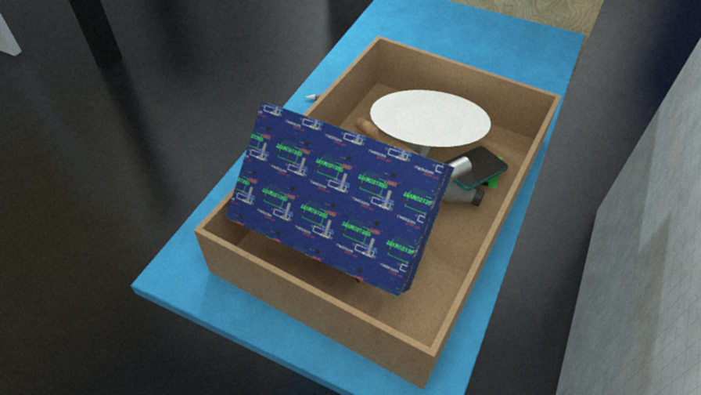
Prompt: Which is closer to the camera if you compare the surface at <18, 128> and the plate at <430, 118>?
(A) the surface at <18, 128> (B) the plate at <430, 118>
Response: (B) the plate at <430, 118>

Prompt: For this image, is the camera closer to the box at <339, 197> or not, when compared with the phone at <480, 168>?
(A) No (B) Yes
Response: (B) Yes

Prompt: quick check: the surface at <469, 244> or the surface at <280, 170> closer to cam?
(A) the surface at <469, 244> (B) the surface at <280, 170>
Response: (B) the surface at <280, 170>

